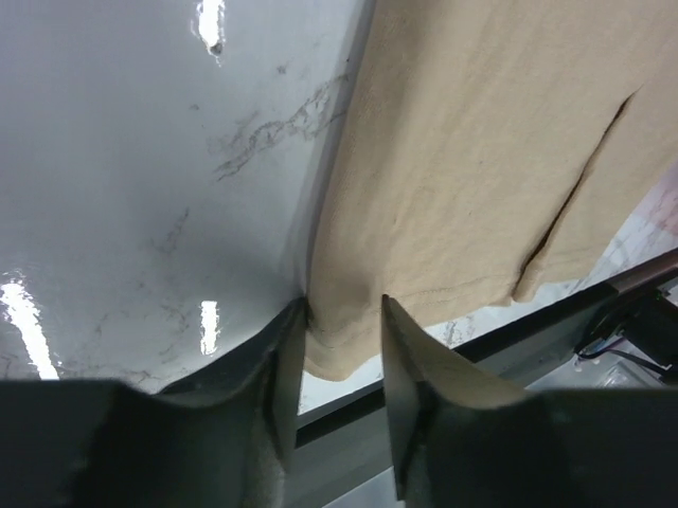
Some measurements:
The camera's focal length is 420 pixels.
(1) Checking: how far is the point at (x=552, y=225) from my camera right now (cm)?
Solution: 21.6 cm.
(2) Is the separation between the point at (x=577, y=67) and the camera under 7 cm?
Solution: No.
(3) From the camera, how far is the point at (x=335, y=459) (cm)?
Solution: 26.7 cm.
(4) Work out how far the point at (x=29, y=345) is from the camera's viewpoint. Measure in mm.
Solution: 101 mm.
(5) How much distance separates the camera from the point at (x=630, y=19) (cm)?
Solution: 14.7 cm.
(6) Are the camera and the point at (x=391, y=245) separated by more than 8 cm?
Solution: Yes.
